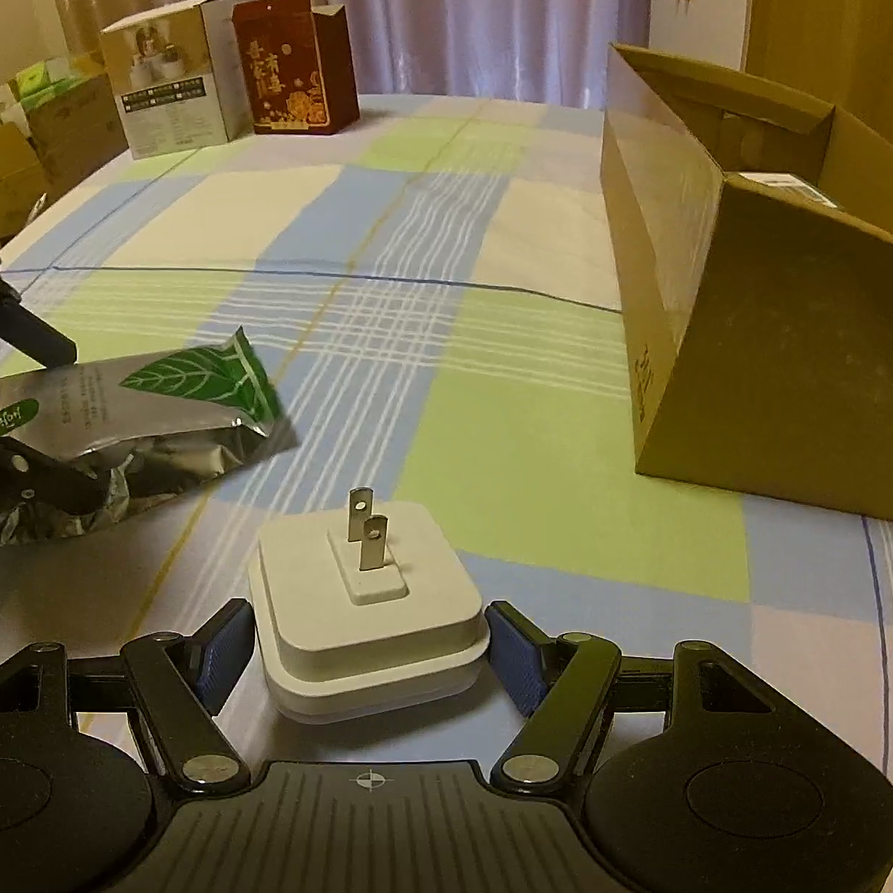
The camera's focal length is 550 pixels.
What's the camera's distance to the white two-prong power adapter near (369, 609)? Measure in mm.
About 122 millimetres.
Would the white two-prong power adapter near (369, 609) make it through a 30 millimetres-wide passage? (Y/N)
N.
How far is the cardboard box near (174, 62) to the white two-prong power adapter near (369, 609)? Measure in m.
Best guess: 0.611 metres.
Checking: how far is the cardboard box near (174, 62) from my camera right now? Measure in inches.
The camera is 17.1 inches from the cardboard box near (174, 62).
